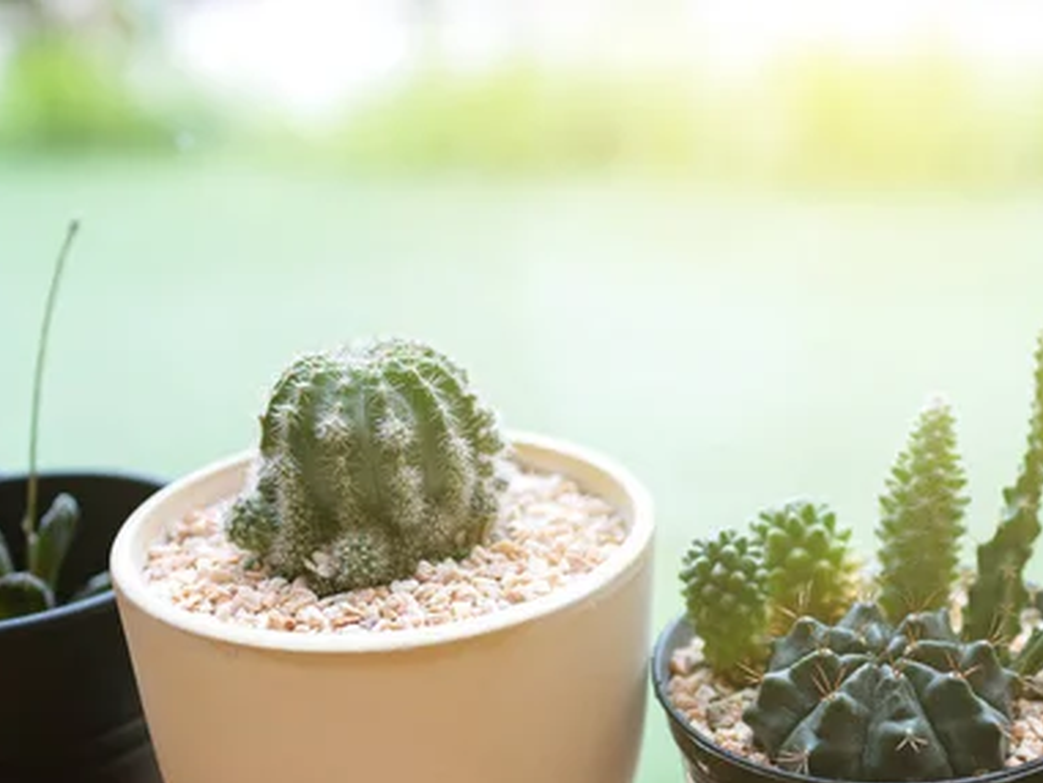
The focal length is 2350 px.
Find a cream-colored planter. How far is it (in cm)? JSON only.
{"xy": [398, 748], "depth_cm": 42.1}
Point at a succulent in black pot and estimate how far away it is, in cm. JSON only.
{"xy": [896, 748], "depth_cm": 41.9}
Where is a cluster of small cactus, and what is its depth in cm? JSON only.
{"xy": [902, 620], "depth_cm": 47.0}
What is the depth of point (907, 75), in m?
0.604
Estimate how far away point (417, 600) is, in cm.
44.0
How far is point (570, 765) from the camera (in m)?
0.444
